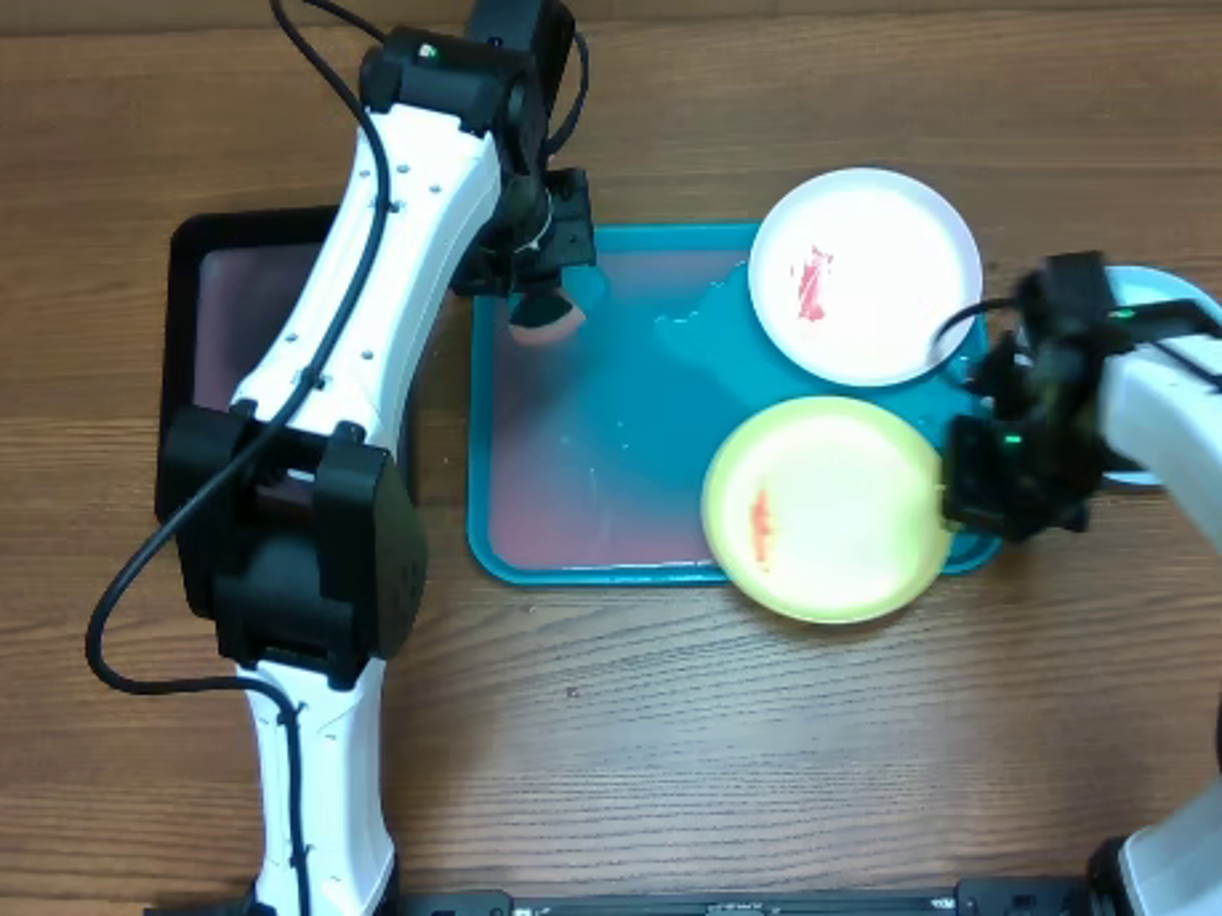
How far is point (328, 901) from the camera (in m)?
0.649
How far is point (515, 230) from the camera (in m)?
0.722
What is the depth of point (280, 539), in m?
0.540
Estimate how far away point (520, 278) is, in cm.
76.9
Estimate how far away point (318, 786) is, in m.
0.604
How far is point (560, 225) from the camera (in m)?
0.770
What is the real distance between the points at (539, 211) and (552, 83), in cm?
7.4
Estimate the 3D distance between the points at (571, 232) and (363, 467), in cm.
31.8
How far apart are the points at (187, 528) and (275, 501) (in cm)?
5.0
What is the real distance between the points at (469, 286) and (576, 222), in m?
0.079
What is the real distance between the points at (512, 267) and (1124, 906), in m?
0.520
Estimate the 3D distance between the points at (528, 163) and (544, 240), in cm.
11.8
